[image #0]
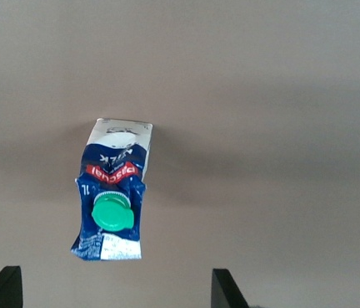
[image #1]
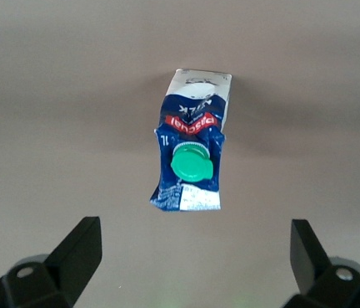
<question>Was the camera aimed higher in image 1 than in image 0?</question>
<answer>No.</answer>
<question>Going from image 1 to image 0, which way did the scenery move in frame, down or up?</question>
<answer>Down.</answer>
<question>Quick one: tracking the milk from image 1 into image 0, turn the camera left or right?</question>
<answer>Left.</answer>
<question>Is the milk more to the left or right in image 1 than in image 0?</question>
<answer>Right.</answer>
